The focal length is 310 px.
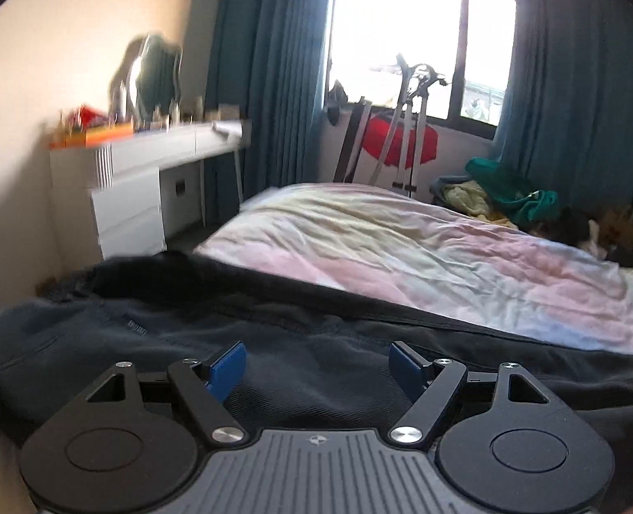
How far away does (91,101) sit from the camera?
111.1 cm

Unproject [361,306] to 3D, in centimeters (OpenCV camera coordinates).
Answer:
(5.0, 5.5, 33.7)

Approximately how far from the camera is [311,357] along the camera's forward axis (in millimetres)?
265

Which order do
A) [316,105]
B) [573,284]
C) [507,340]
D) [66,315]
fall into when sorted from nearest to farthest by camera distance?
[66,315]
[507,340]
[573,284]
[316,105]

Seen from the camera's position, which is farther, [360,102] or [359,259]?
[360,102]

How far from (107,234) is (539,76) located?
240.6 centimetres

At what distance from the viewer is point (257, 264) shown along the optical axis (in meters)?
0.474

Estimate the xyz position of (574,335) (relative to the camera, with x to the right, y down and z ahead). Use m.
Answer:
(0.435, 0.125, 0.367)

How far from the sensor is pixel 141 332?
9.62 inches

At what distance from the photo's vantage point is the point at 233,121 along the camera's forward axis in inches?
69.91

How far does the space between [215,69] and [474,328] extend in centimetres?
238.3

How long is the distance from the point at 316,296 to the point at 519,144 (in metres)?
1.800

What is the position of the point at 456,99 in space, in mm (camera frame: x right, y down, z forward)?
(917, -1058, 1686)

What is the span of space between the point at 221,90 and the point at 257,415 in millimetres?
2340

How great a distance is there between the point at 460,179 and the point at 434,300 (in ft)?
4.563

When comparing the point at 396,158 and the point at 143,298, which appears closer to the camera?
the point at 143,298

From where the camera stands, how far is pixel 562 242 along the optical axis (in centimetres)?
112.5

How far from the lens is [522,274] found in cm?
53.2

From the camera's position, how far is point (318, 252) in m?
0.536

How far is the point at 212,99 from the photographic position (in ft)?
6.585

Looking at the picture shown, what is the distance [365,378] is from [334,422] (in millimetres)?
54

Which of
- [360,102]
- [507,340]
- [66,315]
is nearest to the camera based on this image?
[66,315]

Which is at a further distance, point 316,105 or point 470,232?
point 316,105
